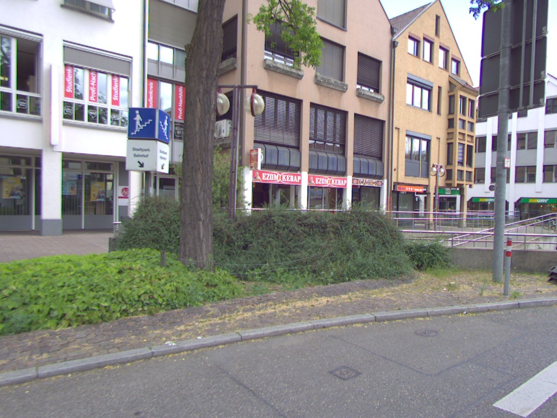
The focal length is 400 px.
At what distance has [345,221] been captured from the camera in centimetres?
884

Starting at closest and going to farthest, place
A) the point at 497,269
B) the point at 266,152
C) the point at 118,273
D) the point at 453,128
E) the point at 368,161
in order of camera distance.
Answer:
the point at 118,273, the point at 497,269, the point at 266,152, the point at 368,161, the point at 453,128

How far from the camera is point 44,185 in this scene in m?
15.1

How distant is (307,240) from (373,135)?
1596 cm

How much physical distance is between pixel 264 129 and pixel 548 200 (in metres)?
34.1

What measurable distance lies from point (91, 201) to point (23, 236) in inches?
185

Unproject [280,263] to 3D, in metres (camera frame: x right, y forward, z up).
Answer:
(0.05, 7.91, -1.04)

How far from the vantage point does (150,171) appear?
32.8 feet

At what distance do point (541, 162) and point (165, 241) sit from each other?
41.9m

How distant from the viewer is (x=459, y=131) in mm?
27077

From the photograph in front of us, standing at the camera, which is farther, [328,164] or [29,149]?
[328,164]

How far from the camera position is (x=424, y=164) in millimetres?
26182

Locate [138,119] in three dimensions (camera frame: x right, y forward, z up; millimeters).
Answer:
(-3335, 9652, 2062)

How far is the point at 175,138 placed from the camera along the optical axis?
2267cm

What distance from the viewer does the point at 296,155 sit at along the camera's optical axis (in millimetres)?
19217

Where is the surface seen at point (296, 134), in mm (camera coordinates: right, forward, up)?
(928, 19385, 3520)

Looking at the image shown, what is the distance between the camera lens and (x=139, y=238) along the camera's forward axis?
28.3ft

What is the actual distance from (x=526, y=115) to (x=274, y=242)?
4155 cm

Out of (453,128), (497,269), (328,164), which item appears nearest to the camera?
(497,269)

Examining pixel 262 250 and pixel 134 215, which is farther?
pixel 134 215

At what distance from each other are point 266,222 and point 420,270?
3.64m

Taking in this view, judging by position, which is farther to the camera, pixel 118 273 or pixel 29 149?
pixel 29 149

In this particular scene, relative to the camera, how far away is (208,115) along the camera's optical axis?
21.0 feet
